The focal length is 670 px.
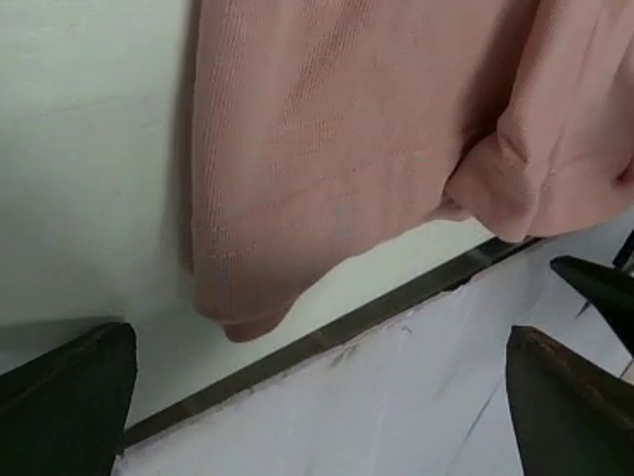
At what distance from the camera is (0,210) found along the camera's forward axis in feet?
0.360

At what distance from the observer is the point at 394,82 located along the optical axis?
6.44 inches

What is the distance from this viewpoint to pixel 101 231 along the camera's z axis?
5.00 inches

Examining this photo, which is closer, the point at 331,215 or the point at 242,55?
the point at 242,55

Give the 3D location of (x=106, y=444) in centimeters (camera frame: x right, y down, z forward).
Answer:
(-4.2, 4.1, 13.4)

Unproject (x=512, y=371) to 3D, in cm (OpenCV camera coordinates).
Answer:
(4.2, 2.8, 14.1)

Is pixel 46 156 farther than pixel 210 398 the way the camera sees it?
No

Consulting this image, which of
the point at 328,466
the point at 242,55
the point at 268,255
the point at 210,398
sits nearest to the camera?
the point at 242,55

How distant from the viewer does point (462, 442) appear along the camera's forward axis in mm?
457

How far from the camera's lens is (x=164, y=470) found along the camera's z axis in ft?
0.618

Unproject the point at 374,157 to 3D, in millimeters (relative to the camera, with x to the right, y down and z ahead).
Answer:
(15, -21, 175)

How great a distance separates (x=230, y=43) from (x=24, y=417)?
2.80 inches

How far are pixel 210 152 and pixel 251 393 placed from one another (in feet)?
0.307

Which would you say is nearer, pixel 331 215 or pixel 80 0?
pixel 80 0

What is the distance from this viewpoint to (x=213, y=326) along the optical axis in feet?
0.564

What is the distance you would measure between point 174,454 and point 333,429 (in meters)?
0.088

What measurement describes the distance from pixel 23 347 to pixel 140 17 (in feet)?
0.220

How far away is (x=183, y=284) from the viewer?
0.154m

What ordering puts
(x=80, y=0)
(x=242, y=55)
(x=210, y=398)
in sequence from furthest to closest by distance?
(x=210, y=398), (x=242, y=55), (x=80, y=0)

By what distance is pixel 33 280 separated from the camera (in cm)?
12.3

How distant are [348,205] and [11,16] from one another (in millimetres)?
101

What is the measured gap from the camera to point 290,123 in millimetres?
146

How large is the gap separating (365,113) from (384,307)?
94 millimetres
